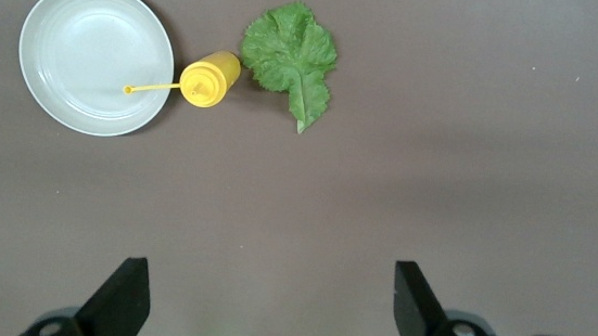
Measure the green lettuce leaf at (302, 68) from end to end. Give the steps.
True size: about 14.2 cm
Endpoints: (260, 17), (328, 100)
Size in the image = sqrt((328 - 260)^2 + (100 - 17)^2) = 107 px
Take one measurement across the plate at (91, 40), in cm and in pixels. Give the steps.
True size: about 19.5 cm
Endpoints: (20, 59), (173, 59)
Size in the image = 173 - 20 = 153 px
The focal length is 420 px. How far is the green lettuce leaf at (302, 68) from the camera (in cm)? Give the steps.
Distance = focal length * true size / size in the image = 420 * 14.2 / 107 = 55.7 cm
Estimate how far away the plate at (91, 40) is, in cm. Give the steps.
Distance = focal length * true size / size in the image = 420 * 19.5 / 153 = 53.5 cm
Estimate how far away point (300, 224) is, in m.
0.625
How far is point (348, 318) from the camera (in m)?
0.665
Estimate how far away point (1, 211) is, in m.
0.613
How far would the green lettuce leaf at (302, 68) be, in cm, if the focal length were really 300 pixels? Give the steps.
Distance = focal length * true size / size in the image = 300 * 14.2 / 107 = 39.8 cm
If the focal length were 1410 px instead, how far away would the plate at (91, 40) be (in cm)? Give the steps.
Distance = focal length * true size / size in the image = 1410 * 19.5 / 153 = 179.7 cm
